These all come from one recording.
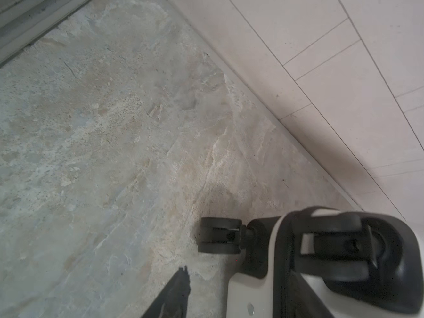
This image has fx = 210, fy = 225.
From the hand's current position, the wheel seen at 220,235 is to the left.
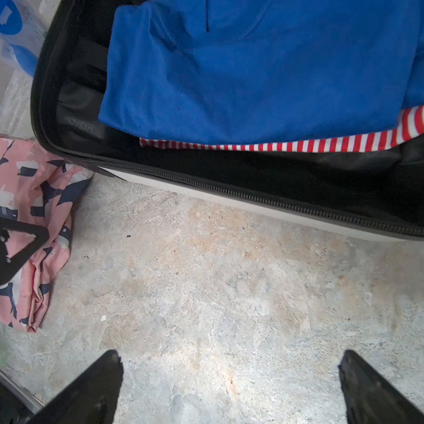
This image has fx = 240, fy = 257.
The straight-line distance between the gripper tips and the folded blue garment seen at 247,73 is 23 cm.
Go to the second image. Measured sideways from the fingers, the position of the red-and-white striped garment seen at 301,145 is 7 cm to the right.
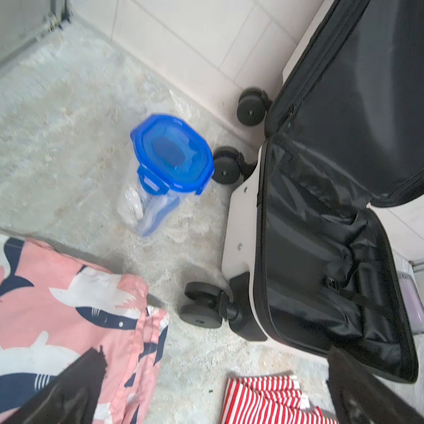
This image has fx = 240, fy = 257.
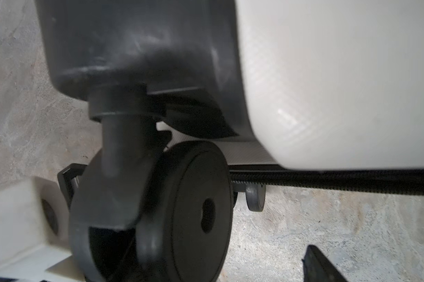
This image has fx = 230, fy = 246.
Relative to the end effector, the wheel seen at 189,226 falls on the left.
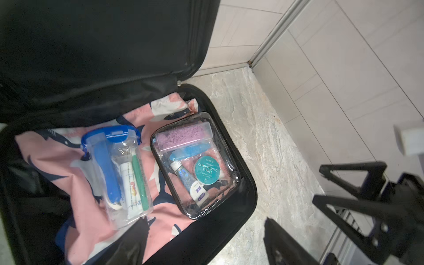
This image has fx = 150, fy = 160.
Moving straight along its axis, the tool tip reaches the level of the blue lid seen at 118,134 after 17 cm.
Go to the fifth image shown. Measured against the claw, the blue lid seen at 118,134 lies left.
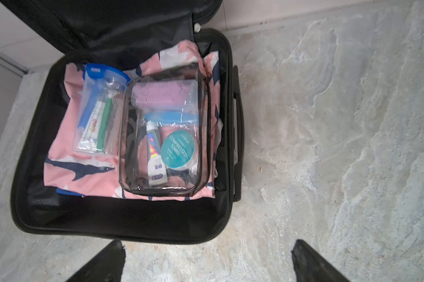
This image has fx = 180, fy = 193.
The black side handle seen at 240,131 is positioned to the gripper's right.
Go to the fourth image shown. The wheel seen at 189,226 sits 9 cm from the camera.
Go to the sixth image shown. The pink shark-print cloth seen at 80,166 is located 32 cm from the end effector's fingertips.
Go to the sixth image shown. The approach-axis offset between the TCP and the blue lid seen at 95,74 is 27 cm.
